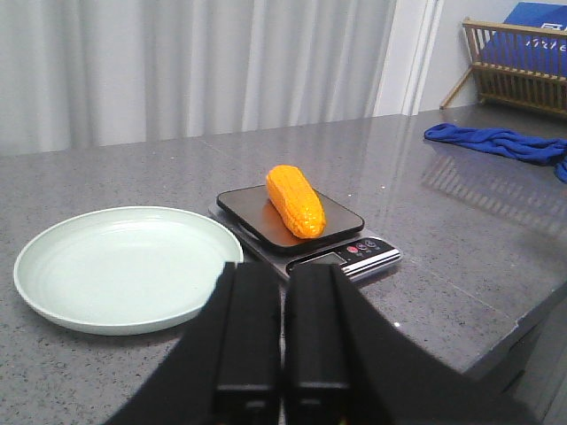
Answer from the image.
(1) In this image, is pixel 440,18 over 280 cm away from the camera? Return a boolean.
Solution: False
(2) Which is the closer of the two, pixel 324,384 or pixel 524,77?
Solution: Pixel 324,384.
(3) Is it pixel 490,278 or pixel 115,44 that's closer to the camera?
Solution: Pixel 490,278.
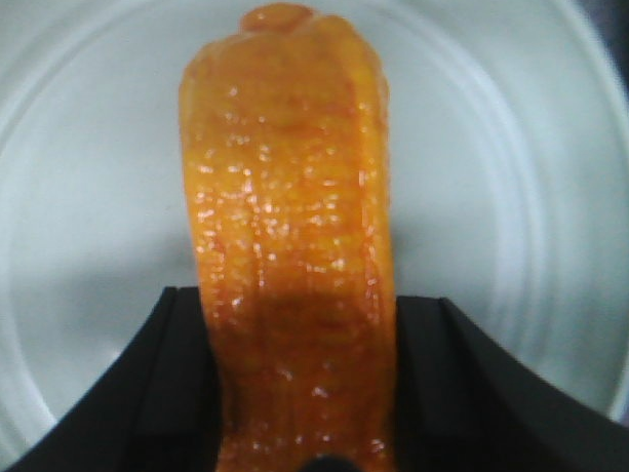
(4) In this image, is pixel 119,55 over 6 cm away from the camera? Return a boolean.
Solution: True
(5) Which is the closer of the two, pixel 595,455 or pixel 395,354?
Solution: Pixel 595,455.
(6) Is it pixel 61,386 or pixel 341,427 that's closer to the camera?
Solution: Pixel 341,427.
